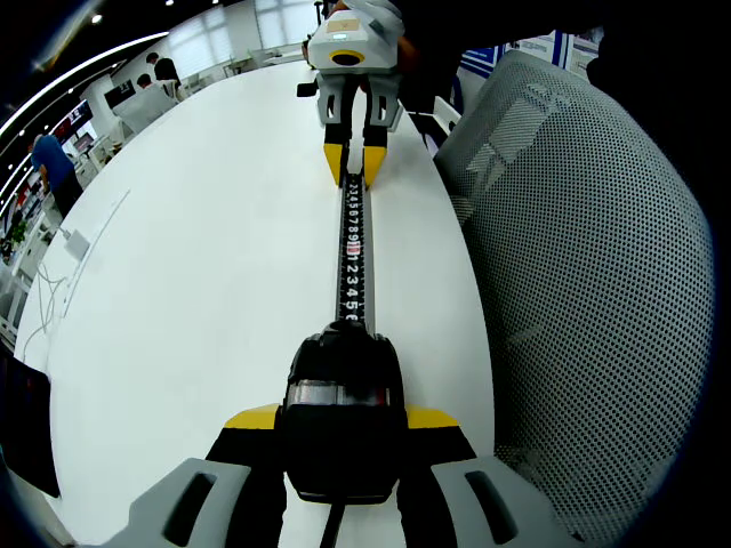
Straight-line distance, pixel (368, 113) to pixel (316, 399)?
A) 9.6 in B) 21.0 in
-> A
Is pixel (187, 220) more than 4 in from where the picture was taken?
A) No B) Yes
-> B
Work out how far pixel (276, 93) is from the camera's viewpoint.
A) 70.3 in B) 37.3 in C) 19.8 in D) 10.5 in
-> C
Estimate the distance between the camera and pixel (231, 283).
A) 3.5 in B) 7.6 in
-> B
depth of pixel (353, 97)
A) 16.0 in B) 8.1 in
-> B
Compute the norm of the vector from pixel (187, 220) to pixel (276, 93).
A) 21.4 in B) 2.7 in C) 10.7 in D) 5.3 in
-> A
Could you figure out which of pixel (368, 113) and pixel (313, 105) is farther away?
A) pixel (368, 113) B) pixel (313, 105)
-> B
From the camera, how far is pixel (316, 399)?
A) 3.0 in B) 1.6 in
-> A
